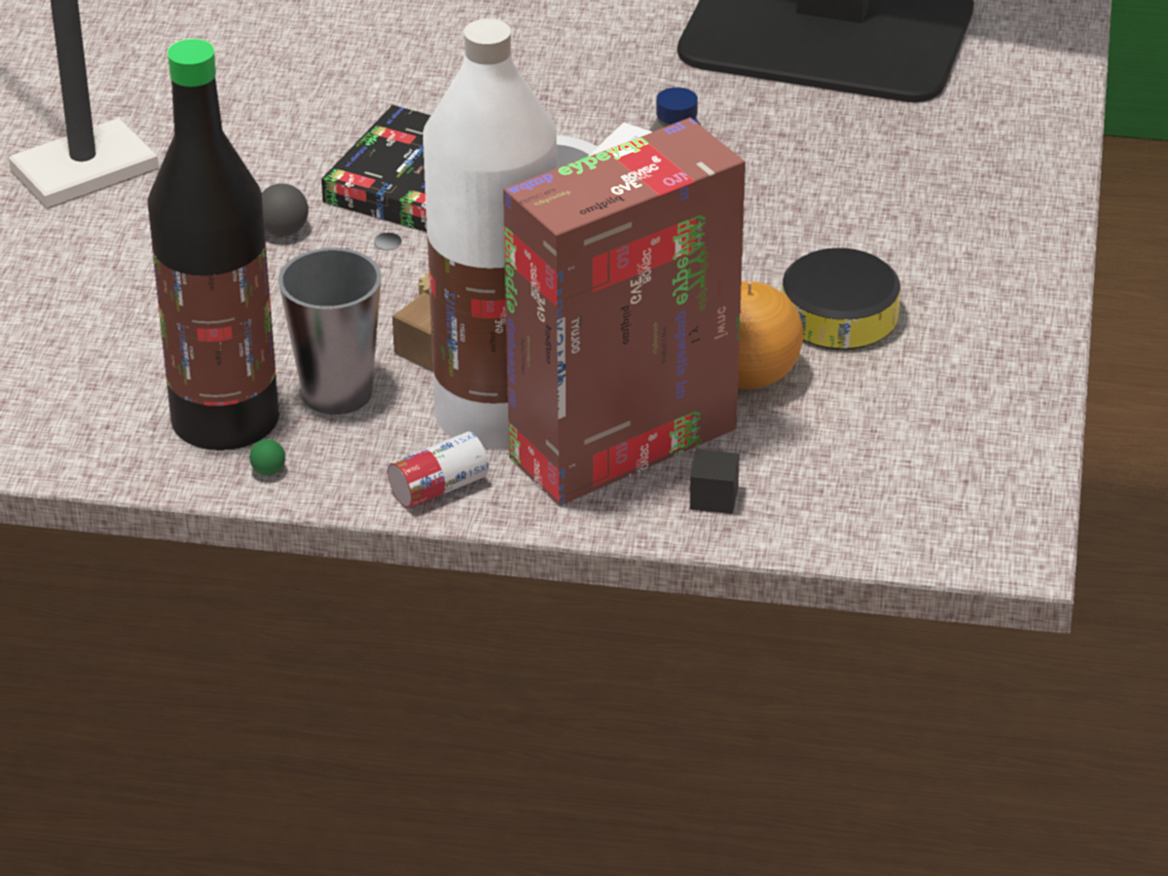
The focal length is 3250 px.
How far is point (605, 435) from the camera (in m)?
2.19
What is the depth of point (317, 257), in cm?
226.0
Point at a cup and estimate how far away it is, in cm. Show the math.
Pixel: (333, 326)
Opposite edges: (329, 248), (329, 414)
Apparent size = 414 - 248 = 166 px
Physical size ≈ 11.6 cm
Depth = focal length · physical size / apparent size = 3250 · 11.6 / 166 = 227.1 cm
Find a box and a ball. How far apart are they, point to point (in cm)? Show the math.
Box: at (623, 309), depth ≈ 213.0 cm
Ball: at (283, 209), depth ≈ 241.7 cm
Offset in the image plane ≈ 26.4 cm
Depth offset = 241.7 - 213.0 = 28.7 cm
Total distance = √(offset in the image plane² + depth offset²) = √(26.4² + 28.7²) = 39.0 cm
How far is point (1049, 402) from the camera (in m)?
2.29
